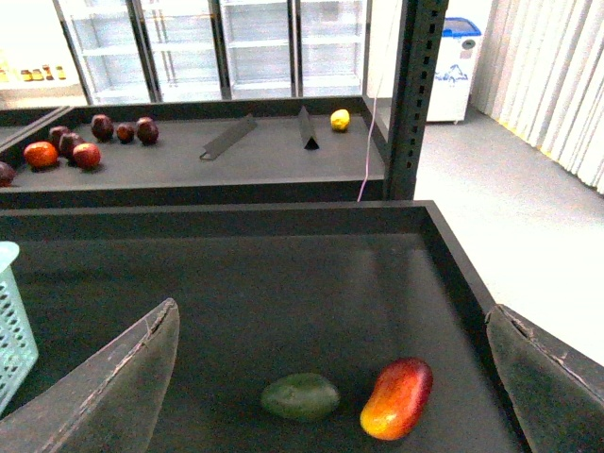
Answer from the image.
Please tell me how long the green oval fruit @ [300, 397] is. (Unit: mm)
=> It measures roughly 102 mm.
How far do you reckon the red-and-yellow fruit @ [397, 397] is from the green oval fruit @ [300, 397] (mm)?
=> The distance is about 118 mm.
